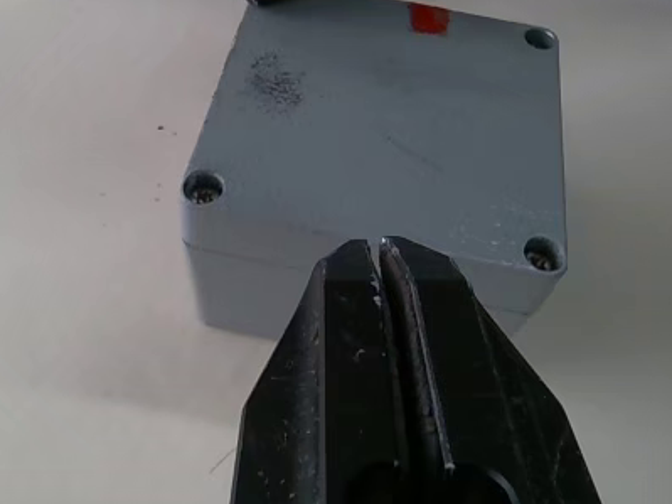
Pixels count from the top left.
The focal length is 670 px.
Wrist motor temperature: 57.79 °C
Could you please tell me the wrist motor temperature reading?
57.79 °C

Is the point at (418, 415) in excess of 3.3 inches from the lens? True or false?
False.

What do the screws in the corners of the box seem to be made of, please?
They seem to be made of metal.

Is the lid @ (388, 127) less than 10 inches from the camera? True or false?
True.

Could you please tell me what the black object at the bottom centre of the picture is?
It is the robot's gripper, with its two jaws close together.

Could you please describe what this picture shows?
A black two-fingered gripper is in front of a grey box with screws in its corners and a red mark near its far edge, resting on a pale surface.

